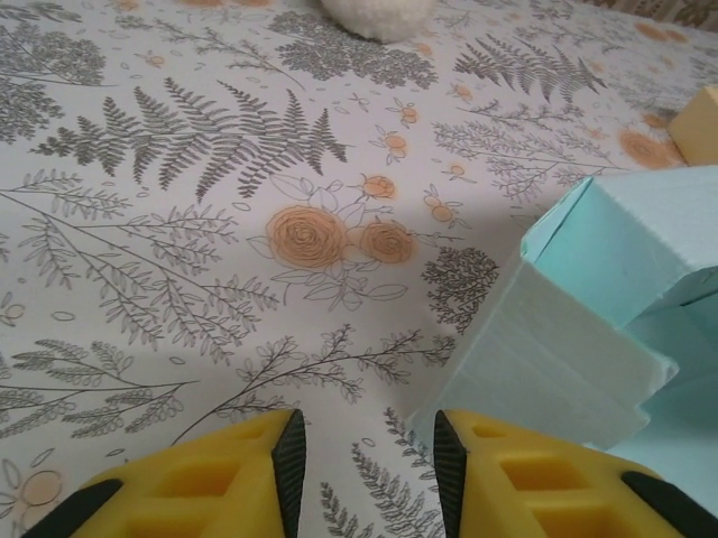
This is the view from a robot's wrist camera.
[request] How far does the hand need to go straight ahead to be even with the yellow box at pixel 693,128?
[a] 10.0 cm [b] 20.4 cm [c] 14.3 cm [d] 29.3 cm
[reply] [d] 29.3 cm
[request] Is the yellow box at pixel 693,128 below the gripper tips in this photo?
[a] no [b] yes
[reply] [a] no
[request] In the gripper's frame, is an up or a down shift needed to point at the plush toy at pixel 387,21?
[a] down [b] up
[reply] [b] up
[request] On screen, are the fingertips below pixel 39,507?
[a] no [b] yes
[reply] [a] no
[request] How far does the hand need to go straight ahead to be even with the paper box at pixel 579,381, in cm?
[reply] 1.4 cm.
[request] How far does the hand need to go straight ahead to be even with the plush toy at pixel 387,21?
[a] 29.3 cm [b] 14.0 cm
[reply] [a] 29.3 cm
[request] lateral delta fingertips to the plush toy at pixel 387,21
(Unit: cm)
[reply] Right by 1.5 cm.
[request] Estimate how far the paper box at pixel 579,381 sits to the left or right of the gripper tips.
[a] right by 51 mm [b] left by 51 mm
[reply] [a] right by 51 mm
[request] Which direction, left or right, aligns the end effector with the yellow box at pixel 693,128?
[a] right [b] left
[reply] [a] right
